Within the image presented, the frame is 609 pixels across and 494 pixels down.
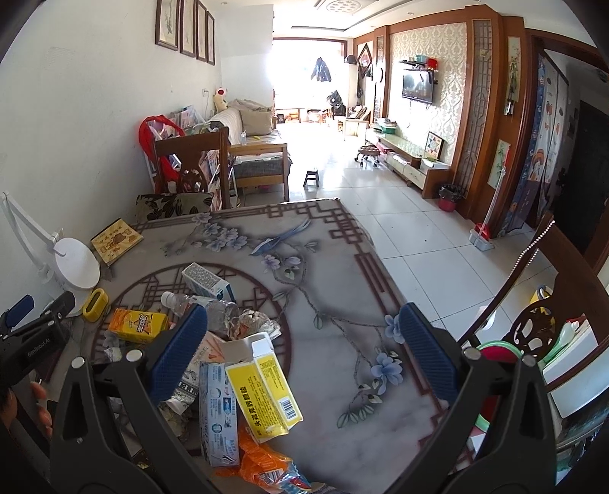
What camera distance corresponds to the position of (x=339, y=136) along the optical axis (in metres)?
4.262

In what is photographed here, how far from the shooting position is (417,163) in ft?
8.161

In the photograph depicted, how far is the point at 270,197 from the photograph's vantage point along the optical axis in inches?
91.96

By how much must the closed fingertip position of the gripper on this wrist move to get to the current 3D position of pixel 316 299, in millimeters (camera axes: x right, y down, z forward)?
(26, 82, 318)

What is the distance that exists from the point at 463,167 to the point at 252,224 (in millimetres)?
2446

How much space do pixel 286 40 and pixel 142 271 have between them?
5194 millimetres

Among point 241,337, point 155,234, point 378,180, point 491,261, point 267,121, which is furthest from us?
point 267,121

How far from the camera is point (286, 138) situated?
4.052 meters

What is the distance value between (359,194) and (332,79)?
11.722ft

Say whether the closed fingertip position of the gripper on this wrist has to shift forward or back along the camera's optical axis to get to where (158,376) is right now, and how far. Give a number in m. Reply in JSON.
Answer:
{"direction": "back", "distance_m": 0.067}

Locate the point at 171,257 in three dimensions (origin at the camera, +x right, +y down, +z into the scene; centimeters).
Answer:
(-34.1, 4.9, 54.1)

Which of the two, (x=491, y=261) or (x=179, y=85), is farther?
(x=491, y=261)

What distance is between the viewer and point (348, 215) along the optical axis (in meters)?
0.690

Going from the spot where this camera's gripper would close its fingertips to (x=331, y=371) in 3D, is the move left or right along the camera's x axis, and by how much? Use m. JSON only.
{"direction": "right", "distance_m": 0.045}

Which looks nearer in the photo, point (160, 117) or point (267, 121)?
point (160, 117)

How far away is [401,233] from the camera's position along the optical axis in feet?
6.177

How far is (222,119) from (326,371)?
2359 mm

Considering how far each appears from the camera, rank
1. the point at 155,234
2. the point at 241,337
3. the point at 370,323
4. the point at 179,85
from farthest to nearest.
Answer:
the point at 179,85, the point at 155,234, the point at 370,323, the point at 241,337

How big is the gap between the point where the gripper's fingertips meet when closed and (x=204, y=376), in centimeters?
21.2

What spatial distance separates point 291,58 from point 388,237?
4.374 meters

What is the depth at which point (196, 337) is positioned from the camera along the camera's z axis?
0.094 metres

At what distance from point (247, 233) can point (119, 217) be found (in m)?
0.647

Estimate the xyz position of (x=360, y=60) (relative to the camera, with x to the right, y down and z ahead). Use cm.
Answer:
(123.6, -379.2, 380.3)

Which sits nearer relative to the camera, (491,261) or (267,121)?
(491,261)

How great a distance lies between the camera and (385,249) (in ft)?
5.627

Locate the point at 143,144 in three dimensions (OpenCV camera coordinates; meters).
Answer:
(-0.798, -0.471, 0.912)

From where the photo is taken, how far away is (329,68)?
13.618 ft
